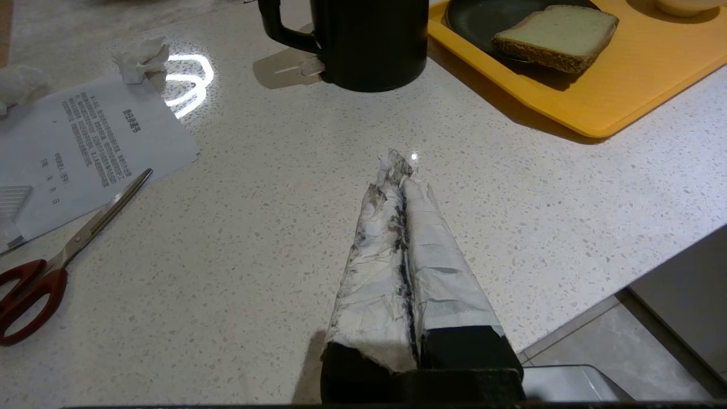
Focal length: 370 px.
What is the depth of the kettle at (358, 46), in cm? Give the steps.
Physical size: about 16.3 cm
Edges: (287, 46), (426, 46)
Apparent size = 426 - 287 = 139 px
Distance = focal length * physical size / apparent size = 370 * 16.3 / 139 = 43.4 cm
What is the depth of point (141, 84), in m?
0.501
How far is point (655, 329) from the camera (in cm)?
104.5
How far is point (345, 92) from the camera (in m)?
0.457
